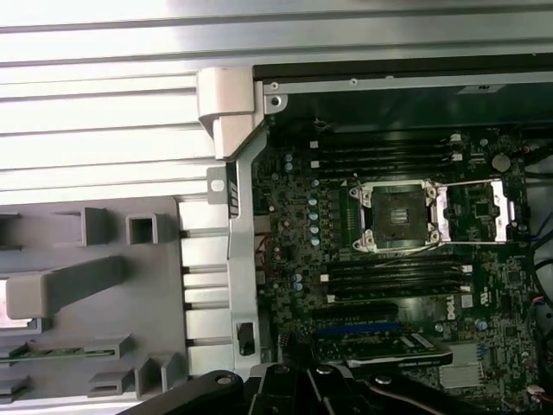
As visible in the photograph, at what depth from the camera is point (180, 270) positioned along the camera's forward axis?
14.62 inches

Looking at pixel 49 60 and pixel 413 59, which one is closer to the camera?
pixel 413 59

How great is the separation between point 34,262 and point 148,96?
219 mm

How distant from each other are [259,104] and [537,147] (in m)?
0.35

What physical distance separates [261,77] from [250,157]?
5.0 centimetres

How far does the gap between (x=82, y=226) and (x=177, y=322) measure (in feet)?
0.46

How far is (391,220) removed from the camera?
0.36m

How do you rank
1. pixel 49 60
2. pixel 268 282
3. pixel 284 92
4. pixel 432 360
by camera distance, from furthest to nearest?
pixel 49 60 → pixel 268 282 → pixel 432 360 → pixel 284 92

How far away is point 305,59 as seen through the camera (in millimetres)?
383

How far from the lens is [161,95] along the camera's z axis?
14.98 inches

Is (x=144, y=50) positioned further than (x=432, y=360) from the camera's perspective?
Yes

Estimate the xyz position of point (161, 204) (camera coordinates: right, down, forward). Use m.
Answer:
(-0.125, -0.008, 0.373)

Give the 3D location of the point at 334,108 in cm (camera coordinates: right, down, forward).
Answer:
(4.7, -8.3, 27.2)

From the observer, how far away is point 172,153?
1.244ft

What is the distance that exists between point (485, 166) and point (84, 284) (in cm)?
41.4

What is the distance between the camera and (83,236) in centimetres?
33.1

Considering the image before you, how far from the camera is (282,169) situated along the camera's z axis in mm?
362

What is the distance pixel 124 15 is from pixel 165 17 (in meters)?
0.05

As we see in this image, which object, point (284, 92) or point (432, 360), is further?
point (432, 360)

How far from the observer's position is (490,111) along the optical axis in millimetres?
311

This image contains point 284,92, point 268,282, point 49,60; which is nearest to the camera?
point 284,92

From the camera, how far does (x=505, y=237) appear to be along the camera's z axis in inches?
12.38

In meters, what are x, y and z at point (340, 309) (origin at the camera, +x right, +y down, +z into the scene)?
(0.069, 0.102, 0.359)
